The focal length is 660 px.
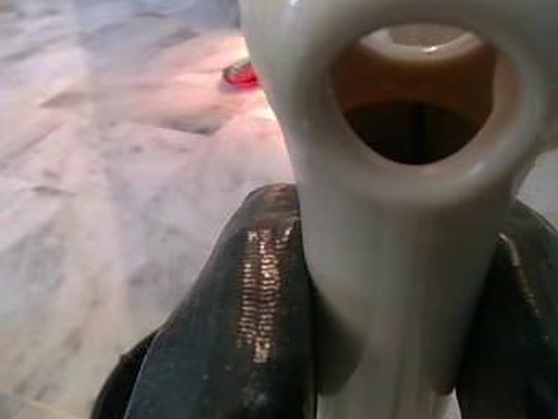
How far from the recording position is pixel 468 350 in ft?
0.245

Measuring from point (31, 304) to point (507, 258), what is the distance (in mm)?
1226

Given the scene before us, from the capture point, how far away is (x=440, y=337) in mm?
72

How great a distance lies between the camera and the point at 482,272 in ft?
0.219

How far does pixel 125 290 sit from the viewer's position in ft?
3.917

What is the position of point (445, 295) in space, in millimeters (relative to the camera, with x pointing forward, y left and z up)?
(67, -17, -9)

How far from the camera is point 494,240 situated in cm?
6.5

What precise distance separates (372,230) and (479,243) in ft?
0.035

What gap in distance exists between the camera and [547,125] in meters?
0.062

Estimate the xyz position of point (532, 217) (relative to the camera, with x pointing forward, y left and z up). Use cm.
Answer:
(8.5, -3.4, -0.1)

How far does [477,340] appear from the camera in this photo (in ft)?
0.236

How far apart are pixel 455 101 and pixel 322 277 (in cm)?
2.4

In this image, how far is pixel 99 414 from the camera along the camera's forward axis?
69.4 cm

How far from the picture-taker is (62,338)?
112.6 cm

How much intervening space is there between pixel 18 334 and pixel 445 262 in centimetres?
119.1

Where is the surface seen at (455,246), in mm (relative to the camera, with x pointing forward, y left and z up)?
(63, -17, -4)
